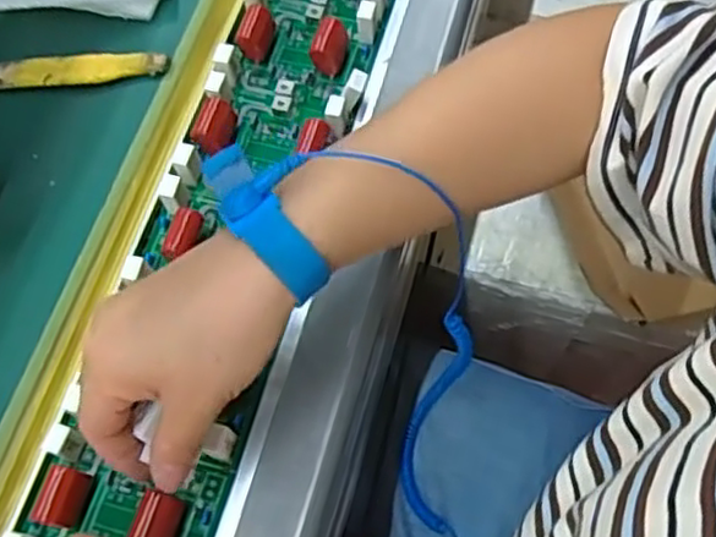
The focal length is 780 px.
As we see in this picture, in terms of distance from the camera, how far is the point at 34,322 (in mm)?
444

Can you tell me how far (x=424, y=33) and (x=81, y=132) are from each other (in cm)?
21.8

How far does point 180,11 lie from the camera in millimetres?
504

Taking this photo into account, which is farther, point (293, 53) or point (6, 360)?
point (293, 53)

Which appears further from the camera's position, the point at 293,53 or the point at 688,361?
the point at 293,53

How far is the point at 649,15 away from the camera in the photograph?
34.2cm

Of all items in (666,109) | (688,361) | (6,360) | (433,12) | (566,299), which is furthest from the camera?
(566,299)

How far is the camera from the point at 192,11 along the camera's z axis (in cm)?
50.3

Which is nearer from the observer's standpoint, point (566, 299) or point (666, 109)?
point (666, 109)

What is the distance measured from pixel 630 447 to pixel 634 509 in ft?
0.15

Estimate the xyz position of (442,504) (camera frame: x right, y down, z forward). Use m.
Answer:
(0.056, 0.157, 0.516)

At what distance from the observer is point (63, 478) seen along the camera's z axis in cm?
38.1

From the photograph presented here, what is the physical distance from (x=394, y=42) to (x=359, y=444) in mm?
273

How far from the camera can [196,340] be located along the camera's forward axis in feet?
0.99

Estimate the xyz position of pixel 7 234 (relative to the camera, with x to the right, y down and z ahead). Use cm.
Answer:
(-20.1, -2.0, 45.4)

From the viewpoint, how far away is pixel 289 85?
475 millimetres

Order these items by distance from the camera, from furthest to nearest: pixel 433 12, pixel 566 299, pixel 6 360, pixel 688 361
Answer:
pixel 566 299, pixel 433 12, pixel 6 360, pixel 688 361

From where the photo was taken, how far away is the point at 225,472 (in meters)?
0.39

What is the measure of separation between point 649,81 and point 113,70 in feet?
1.04

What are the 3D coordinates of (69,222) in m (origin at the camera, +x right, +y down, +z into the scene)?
(-0.168, -0.027, 0.458)

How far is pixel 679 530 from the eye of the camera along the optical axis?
0.25 meters

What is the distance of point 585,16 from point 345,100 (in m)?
0.14
